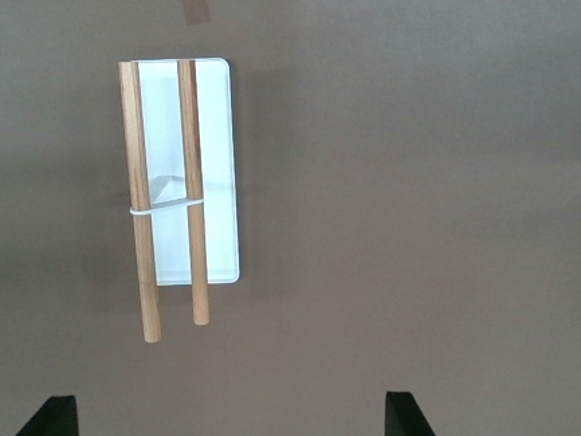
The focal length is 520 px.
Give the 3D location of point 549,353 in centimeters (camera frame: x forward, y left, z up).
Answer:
(63.9, -31.0, -16.3)

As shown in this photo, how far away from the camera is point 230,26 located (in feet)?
1.678

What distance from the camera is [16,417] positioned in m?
0.615

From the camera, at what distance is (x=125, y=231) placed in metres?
0.562

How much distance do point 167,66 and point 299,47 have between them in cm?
13.5

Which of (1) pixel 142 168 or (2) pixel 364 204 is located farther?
(2) pixel 364 204

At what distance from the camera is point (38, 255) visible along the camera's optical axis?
1.846 ft

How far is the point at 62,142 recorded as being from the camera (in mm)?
531

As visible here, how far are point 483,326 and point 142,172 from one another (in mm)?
437

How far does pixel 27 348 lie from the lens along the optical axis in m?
0.592

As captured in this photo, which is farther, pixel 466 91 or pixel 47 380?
pixel 47 380

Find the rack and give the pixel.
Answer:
(180, 189)

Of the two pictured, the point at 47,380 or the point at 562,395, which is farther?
the point at 562,395

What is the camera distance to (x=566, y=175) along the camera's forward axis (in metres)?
0.579

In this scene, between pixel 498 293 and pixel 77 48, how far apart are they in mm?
532

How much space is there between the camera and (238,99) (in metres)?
0.532

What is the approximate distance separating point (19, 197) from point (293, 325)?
1.096ft

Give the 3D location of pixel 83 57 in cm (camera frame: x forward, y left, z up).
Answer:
(51.0, 20.8, 16.2)
